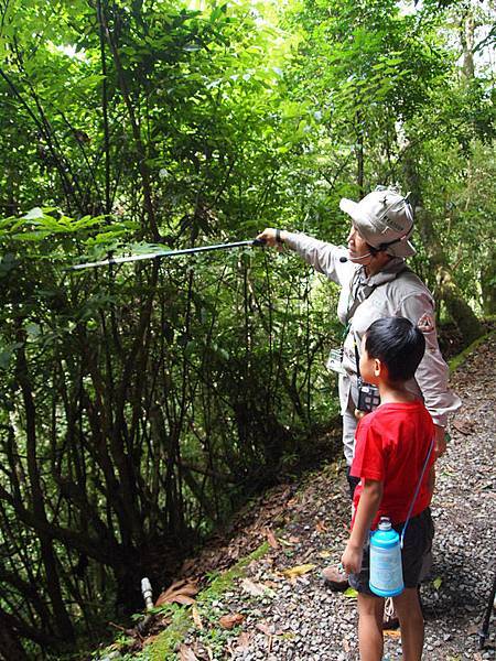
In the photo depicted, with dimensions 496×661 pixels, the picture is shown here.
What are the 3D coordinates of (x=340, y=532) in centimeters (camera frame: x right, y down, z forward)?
(62, 137, 333)

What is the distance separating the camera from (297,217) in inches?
190

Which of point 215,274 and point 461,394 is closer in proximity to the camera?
point 215,274

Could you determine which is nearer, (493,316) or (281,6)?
(281,6)

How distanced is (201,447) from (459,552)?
3.72m

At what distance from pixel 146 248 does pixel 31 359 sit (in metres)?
1.29

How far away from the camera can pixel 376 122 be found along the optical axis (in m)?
5.57

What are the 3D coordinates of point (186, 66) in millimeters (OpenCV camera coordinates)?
(-433, -1868, 3477)

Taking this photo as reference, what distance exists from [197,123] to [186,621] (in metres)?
3.32

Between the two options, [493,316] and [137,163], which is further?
[493,316]

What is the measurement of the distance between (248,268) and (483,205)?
640 cm

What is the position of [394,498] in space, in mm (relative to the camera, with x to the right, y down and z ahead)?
(525, 604, 1767)

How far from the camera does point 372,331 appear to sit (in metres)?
1.77

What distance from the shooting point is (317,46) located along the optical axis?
4.87m

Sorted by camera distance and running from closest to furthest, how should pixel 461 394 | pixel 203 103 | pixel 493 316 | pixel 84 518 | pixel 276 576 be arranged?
pixel 276 576, pixel 203 103, pixel 84 518, pixel 461 394, pixel 493 316

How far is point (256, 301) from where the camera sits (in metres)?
5.14

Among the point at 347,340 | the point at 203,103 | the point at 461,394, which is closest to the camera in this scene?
the point at 347,340

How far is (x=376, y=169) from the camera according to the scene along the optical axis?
6824mm

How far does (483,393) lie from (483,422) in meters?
0.95

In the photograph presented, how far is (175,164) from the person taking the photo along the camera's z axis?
12.8ft

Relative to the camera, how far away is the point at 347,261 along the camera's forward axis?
2.42 metres

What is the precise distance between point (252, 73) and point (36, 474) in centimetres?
364

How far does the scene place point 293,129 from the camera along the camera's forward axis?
4055mm
